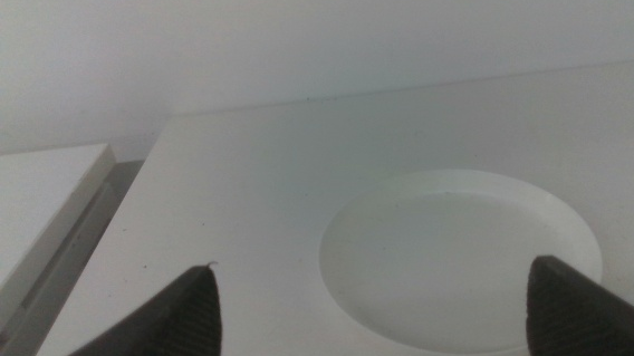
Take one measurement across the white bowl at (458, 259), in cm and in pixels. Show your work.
Actual size ≈ 17.9 cm
Edges: (319, 261), (602, 261)
Apparent size = 602 - 319 = 283 px
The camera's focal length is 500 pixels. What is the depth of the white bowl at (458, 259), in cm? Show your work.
Depth = focal length · actual size / apparent size = 500 · 17.9 / 283 = 31.6 cm
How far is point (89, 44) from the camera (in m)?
0.564
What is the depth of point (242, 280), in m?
0.355
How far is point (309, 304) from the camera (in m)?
0.328
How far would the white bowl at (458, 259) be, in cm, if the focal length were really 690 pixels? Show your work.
Depth = focal length · actual size / apparent size = 690 · 17.9 / 283 = 43.6 cm
